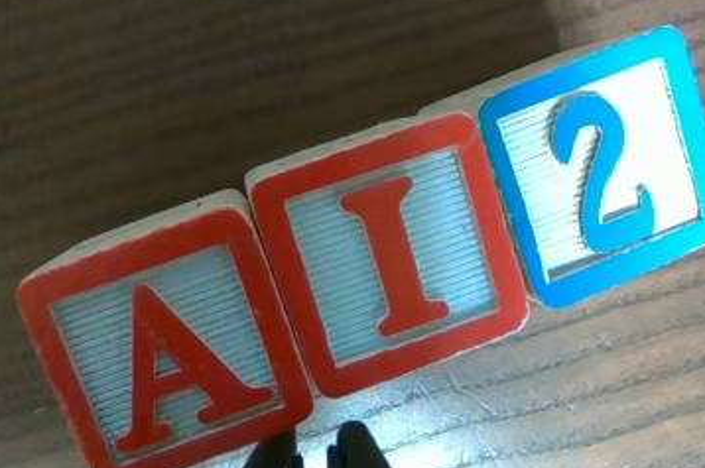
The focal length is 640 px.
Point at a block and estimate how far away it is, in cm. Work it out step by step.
Location: (154, 317)
Endpoints: (123, 228), (208, 457)
Size in pixels = sqrt((208 - 123)^2 + (457 - 228)^2) = 244 px
Real size ≈ 3.1 cm
Depth = focal length * real size / size in pixels = 640 * 3.1 / 244 = 8.1 cm
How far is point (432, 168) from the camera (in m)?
0.080
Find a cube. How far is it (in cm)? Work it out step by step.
Location: (591, 117)
Endpoints: (549, 62), (635, 278)
Size in pixels = sqrt((635 - 549)^2 + (278 - 62)^2) = 232 px
Real size ≈ 3.1 cm
Depth = focal length * real size / size in pixels = 640 * 3.1 / 232 = 8.6 cm
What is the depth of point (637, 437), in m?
0.123
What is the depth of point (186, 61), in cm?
10.3
